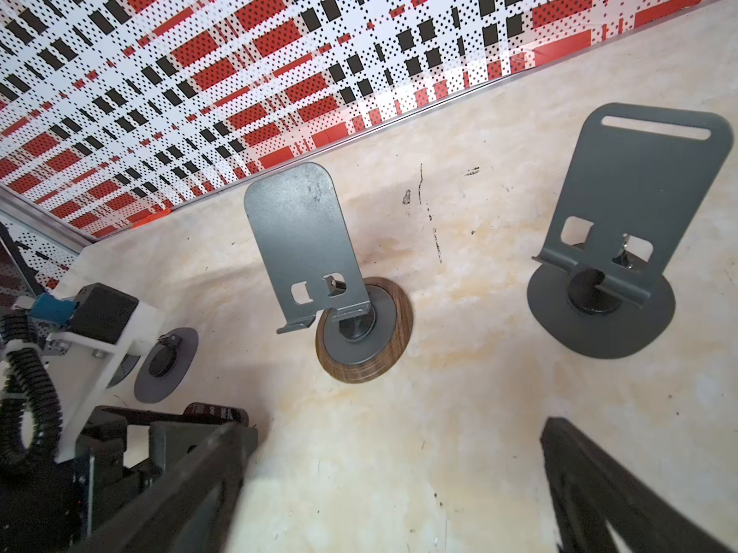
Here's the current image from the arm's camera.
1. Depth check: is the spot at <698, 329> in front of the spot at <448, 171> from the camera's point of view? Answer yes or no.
Yes
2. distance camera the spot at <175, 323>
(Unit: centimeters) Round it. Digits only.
42
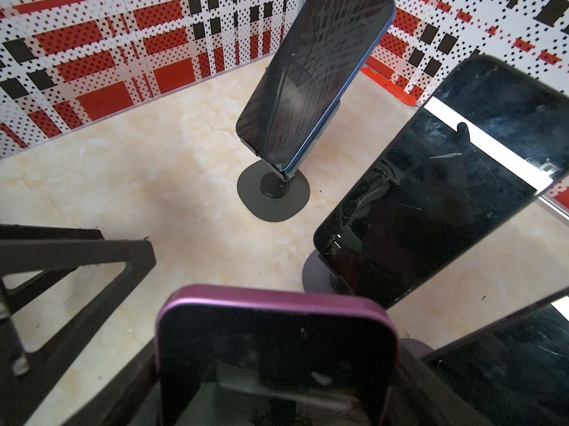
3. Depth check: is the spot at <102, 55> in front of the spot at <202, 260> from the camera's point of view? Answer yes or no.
No
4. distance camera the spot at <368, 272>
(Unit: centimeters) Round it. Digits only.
17
